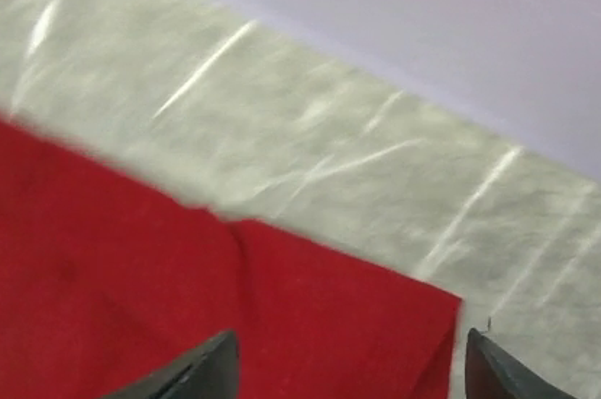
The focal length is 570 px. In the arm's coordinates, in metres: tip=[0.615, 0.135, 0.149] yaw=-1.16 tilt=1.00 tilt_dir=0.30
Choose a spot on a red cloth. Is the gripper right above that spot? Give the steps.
Red cloth: pixel (54, 279)
Spot straight below the gripper: (319, 344)
Gap right in the image ≈ -0.120 m
Gap up in the image ≈ 0.029 m
Image right, in the arm's axes = (cos(yaw), sin(yaw)) = (cos(-1.16), sin(-1.16)) = (0.399, -0.917)
Image up, in the arm's axes = (-sin(yaw), cos(yaw)) = (0.917, 0.399)
Move = gap right × image right + gap up × image up = -0.120 × (0.399, -0.917) + 0.029 × (0.917, 0.399) = (-0.021, 0.122) m
Target = tip + move = (0.615, 0.135) + (-0.021, 0.122) = (0.594, 0.257) m
Distance to move = √((-0.021)² + 0.122²) = 0.124 m
Lined up (within 0.02 m)? 0.124 ≥ 0.02, so no
